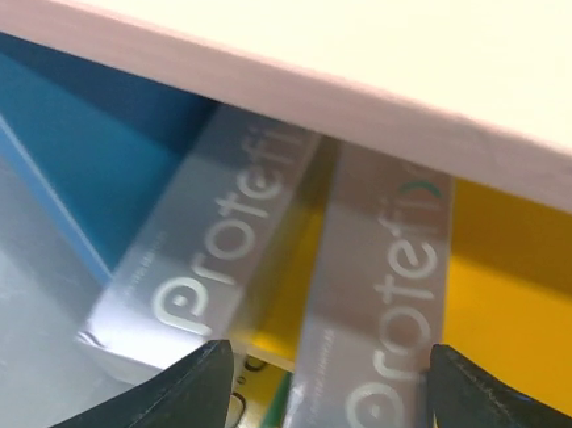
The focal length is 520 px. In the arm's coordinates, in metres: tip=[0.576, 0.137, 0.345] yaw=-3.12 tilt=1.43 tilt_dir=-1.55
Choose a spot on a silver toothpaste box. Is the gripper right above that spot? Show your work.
Silver toothpaste box: pixel (358, 424)
Spot straight below the gripper: (329, 354)
Error right in the image ≈ 0.009 m
Error up in the image ≈ -0.019 m
Image right, in the arm's axes = (cos(yaw), sin(yaw)) = (cos(-3.12), sin(-3.12)) = (-1.000, -0.022)
Image up, in the arm's axes = (-sin(yaw), cos(yaw)) = (0.022, -1.000)
Move = error right × image right + error up × image up = 0.009 × (-1.000, -0.022) + (-0.019) × (0.022, -1.000) = (-0.009, 0.019) m
Target = tip + move = (0.576, 0.137) + (-0.009, 0.019) = (0.567, 0.156) m
Distance to move = √((-0.009)² + 0.019²) = 0.021 m
Lined up (within 0.02 m)? 0.021 ≥ 0.02, so no
